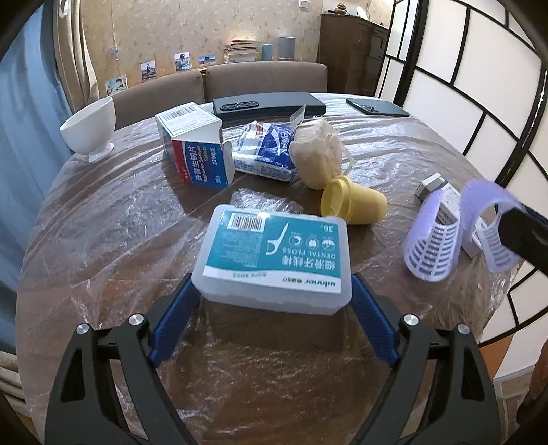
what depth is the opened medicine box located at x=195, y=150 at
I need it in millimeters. around 144 mm
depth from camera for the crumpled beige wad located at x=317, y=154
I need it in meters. around 0.138 m
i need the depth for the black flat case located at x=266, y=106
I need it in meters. around 0.246 m
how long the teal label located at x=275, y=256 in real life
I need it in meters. around 0.066 m
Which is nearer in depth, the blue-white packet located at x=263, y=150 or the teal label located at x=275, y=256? the teal label
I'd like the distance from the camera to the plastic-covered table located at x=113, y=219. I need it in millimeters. around 144 mm
